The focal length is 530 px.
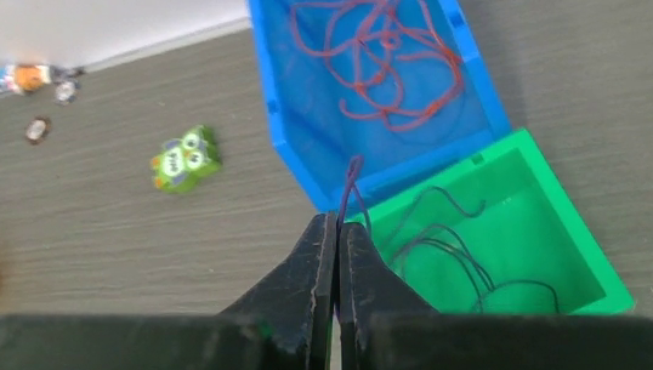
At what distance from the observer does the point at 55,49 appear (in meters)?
0.676

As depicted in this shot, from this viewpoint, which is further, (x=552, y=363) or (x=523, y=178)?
(x=523, y=178)

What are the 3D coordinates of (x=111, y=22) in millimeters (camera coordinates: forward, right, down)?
(620, -252, -191)

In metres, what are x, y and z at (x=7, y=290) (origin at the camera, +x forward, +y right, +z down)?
(0.620, -0.367, 0.122)

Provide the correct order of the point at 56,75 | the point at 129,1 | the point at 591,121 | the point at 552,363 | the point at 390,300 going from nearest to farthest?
the point at 552,363, the point at 390,300, the point at 591,121, the point at 129,1, the point at 56,75

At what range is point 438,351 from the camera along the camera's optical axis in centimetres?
3.3

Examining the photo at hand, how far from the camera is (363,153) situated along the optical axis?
17.97 inches

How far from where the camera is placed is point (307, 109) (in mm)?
417

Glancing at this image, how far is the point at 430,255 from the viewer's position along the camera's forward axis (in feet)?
1.322

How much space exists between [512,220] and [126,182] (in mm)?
412

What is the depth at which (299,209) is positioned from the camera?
18.63 inches

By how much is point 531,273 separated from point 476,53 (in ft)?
0.528

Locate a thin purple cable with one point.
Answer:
[352,182]

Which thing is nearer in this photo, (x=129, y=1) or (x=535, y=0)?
(x=535, y=0)

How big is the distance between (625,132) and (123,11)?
1.734 ft

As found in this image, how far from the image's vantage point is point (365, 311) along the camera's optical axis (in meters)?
0.083

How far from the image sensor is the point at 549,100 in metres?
0.400

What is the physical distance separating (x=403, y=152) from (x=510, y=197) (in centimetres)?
9.8

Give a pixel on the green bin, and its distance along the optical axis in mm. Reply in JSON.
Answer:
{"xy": [573, 233], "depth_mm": 291}
